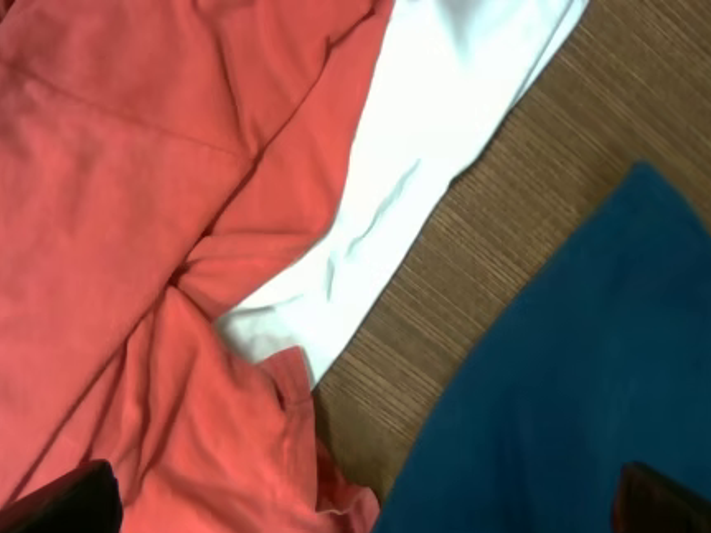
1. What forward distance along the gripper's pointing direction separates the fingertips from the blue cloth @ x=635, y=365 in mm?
153
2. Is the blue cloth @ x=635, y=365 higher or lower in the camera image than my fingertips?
higher
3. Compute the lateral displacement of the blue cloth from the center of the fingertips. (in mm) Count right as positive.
133
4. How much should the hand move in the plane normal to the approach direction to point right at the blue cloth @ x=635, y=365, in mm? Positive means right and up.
[133, -74]
